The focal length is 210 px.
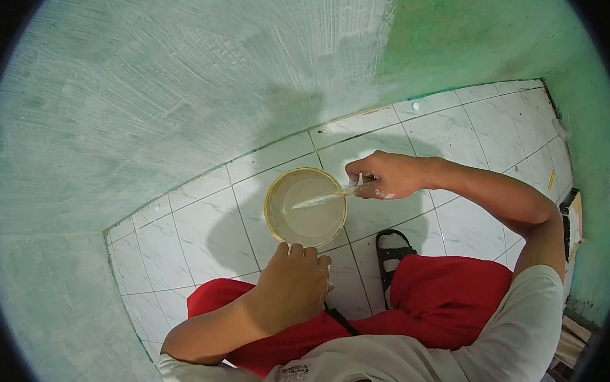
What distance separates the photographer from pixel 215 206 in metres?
0.681

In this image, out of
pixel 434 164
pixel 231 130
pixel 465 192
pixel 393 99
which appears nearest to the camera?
pixel 465 192

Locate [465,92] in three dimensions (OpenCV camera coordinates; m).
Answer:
(0.634, -0.392, 0.590)

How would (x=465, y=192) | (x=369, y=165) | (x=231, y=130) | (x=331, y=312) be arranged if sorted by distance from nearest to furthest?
(x=465, y=192) < (x=369, y=165) < (x=331, y=312) < (x=231, y=130)

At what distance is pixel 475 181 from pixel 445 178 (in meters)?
0.046

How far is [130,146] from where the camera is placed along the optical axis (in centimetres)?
33.1

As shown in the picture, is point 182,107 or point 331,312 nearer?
point 182,107

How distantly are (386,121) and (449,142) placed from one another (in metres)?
0.242

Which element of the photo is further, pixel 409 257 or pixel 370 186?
pixel 409 257

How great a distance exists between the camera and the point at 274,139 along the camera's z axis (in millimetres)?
638

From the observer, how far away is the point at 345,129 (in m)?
0.636

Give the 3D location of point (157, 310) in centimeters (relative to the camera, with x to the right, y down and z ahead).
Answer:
(-72.0, 57.5, 71.6)

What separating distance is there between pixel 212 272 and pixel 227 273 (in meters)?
0.061

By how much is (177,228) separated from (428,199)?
895 mm

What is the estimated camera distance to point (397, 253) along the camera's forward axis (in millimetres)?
539

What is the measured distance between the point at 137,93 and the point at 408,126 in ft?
2.339

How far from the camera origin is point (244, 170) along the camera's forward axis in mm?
674

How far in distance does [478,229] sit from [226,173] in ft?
2.948

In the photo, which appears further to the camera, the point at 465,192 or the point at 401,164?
the point at 401,164

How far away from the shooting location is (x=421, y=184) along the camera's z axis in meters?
0.262

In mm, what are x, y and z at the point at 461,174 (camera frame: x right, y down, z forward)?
(213, -23, 229)

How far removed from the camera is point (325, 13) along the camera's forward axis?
0.711 ft

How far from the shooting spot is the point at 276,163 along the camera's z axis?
65.5cm
